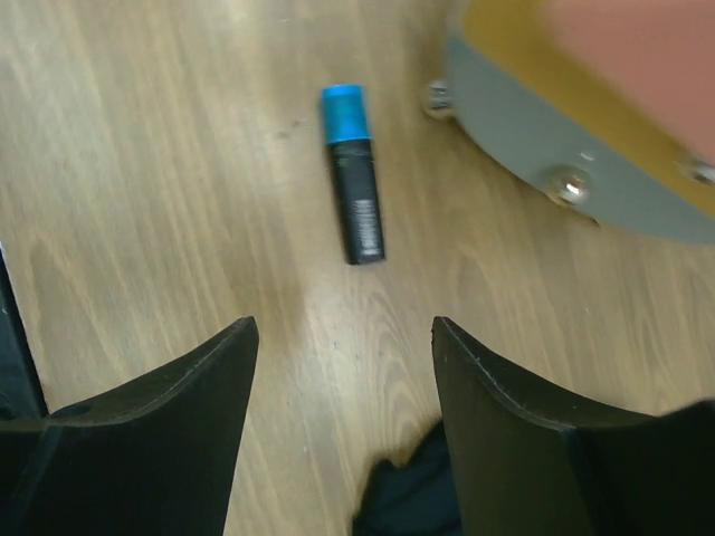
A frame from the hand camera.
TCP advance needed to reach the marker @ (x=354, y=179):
126 millimetres
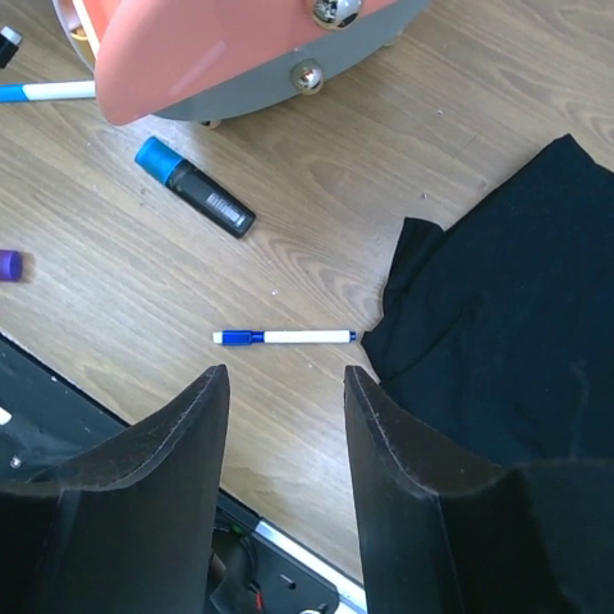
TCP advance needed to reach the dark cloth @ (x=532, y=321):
150 millimetres
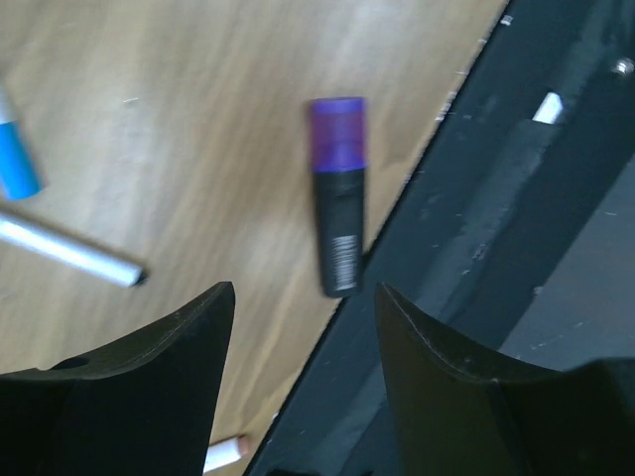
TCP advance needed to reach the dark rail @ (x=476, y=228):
74 millimetres
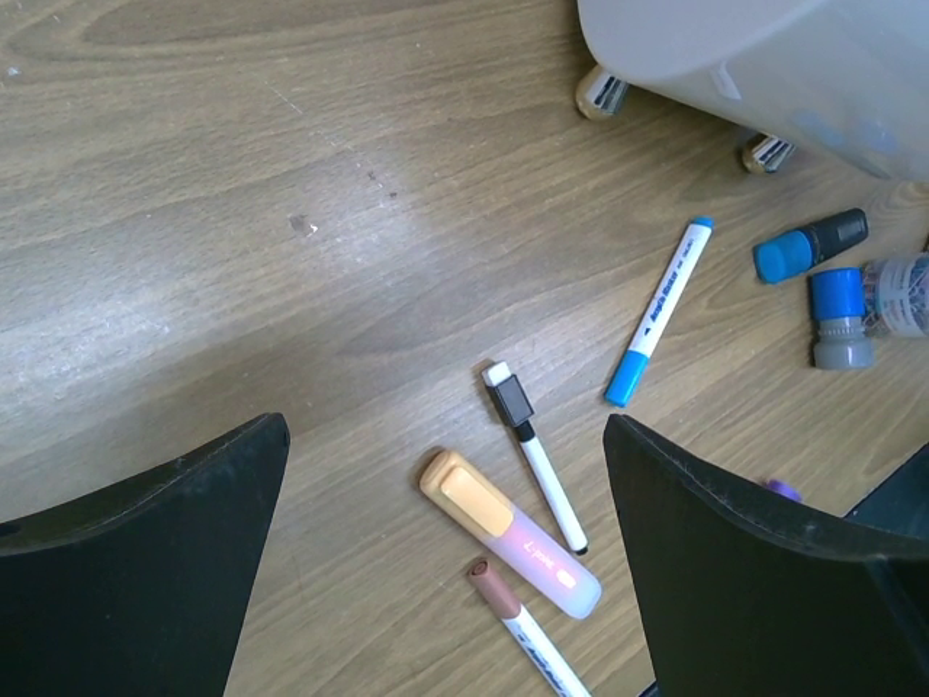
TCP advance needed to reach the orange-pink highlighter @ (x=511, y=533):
25 millimetres
